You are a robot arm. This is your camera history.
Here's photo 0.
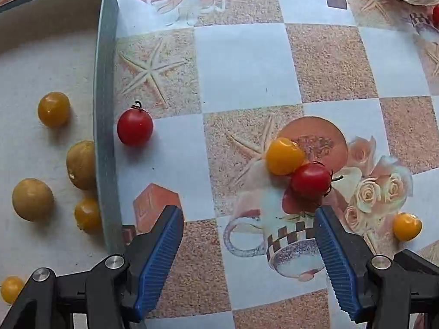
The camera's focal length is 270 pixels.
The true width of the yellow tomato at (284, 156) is 2.3 centimetres.
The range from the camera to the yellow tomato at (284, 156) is 15.0 centimetres.
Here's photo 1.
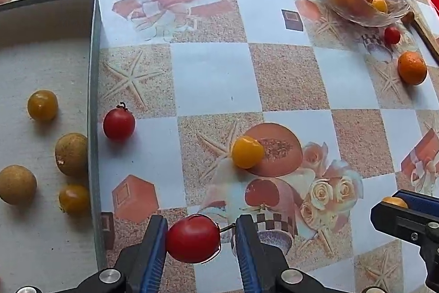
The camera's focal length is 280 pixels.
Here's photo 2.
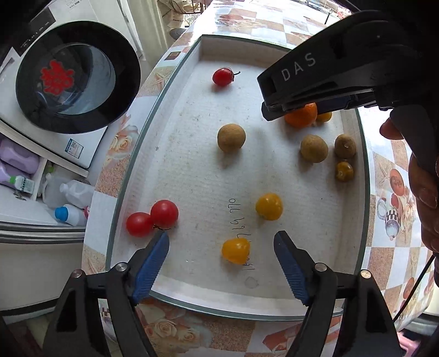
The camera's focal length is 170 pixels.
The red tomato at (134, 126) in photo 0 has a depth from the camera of 13.8 centimetres.
